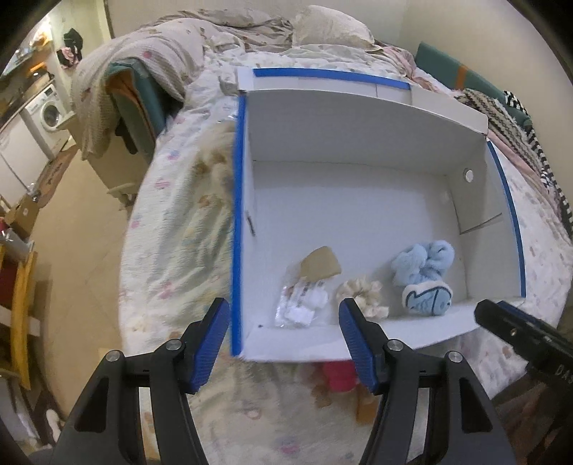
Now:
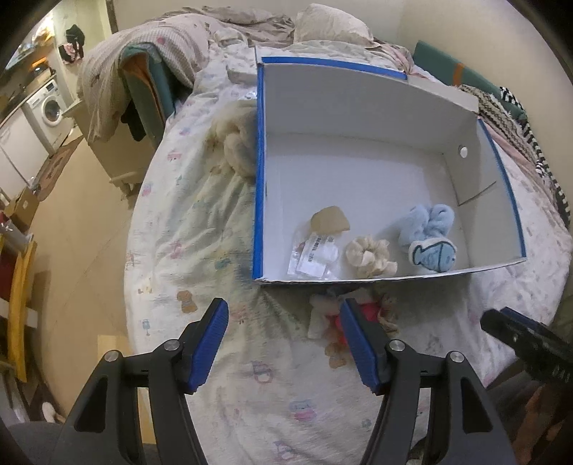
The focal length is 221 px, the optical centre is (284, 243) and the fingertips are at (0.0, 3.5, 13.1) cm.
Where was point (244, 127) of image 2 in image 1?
[231, 158]
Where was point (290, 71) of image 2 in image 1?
[276, 98]
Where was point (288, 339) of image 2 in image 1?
[275, 382]
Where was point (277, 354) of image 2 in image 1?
[265, 395]
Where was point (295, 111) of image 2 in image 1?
[284, 139]
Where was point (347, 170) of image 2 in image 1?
[342, 203]
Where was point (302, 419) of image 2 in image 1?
[288, 452]
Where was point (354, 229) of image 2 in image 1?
[345, 272]
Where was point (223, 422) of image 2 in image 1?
[216, 450]
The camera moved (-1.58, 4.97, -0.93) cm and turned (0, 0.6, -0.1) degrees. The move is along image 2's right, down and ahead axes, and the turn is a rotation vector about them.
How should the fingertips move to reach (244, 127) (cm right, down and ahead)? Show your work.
Same point in image 1: (231, 158)
Lens distortion: too large to triangulate
Estimated depth ≈ 26.6 cm
Right of the camera ≈ -5.3 cm
Down from the camera ≈ -15.6 cm
Offset = (right, down, depth) - fingertips = (-5.3, -15.6, 26.6) - (0.0, 3.5, 13.1) = (-5.3, -19.1, 13.5) cm
If I closed now, would that point be between the fingertips? no
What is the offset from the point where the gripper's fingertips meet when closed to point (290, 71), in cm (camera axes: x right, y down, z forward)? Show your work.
Same point in image 1: (276, 98)
Lens distortion: too large to triangulate
Estimated depth ≈ 19.0 cm
Right of the camera ≈ 0.7 cm
Down from the camera ≈ -19.1 cm
Offset = (right, down, depth) - fingertips = (0.7, -19.1, 19.0) - (0.0, 3.5, 13.1) = (0.7, -22.6, 5.9) cm
If I closed now, would that point be between the fingertips? no
